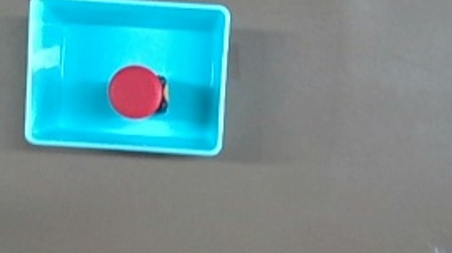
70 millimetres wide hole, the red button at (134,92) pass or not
yes
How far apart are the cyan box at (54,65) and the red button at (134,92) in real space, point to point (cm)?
9.1 centimetres
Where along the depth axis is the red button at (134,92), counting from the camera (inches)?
18.1 inches
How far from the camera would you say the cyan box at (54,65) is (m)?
0.512 metres
